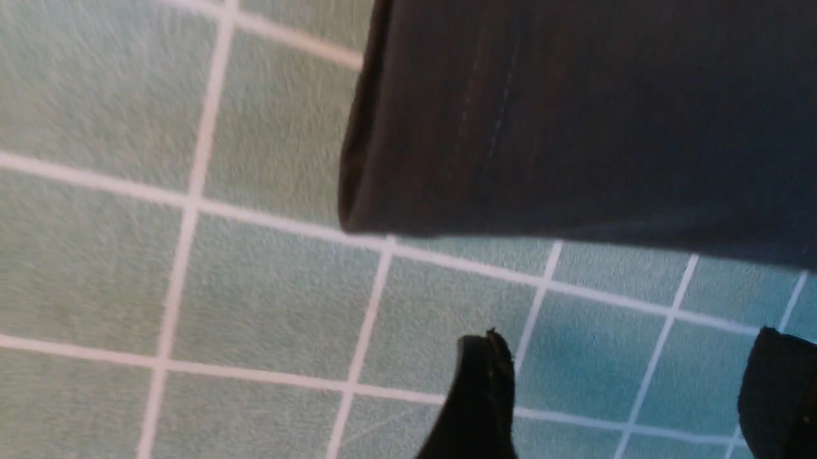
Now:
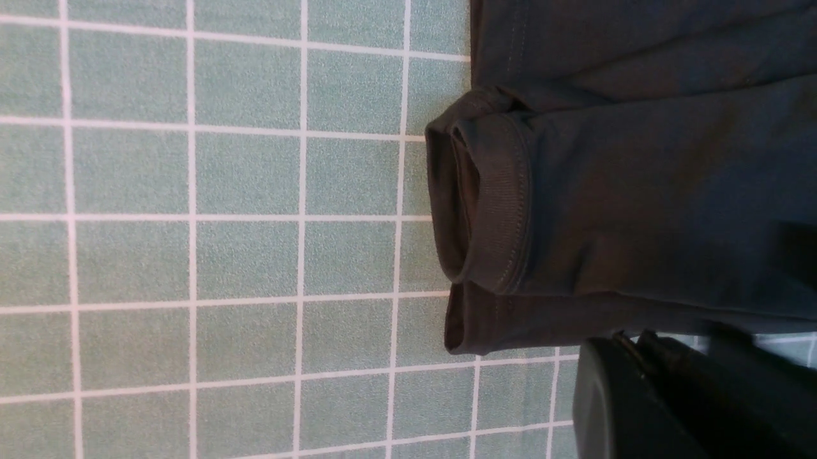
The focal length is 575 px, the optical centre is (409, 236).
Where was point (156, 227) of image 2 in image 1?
out of view
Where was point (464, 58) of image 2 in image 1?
out of view
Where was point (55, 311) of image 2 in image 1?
out of view
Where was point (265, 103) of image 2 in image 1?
out of view
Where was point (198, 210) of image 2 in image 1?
out of view
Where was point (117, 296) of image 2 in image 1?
out of view
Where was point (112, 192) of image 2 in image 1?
out of view
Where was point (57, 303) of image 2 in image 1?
out of view
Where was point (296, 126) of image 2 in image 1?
out of view
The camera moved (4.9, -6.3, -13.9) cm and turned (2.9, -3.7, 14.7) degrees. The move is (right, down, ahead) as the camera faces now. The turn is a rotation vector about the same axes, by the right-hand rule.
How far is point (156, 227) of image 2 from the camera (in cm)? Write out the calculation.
In image 1: out of view, so can't triangulate
Depth: about 25.6 cm
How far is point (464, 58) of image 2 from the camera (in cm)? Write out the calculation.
In image 1: out of view, so can't triangulate
Depth: about 28.6 cm
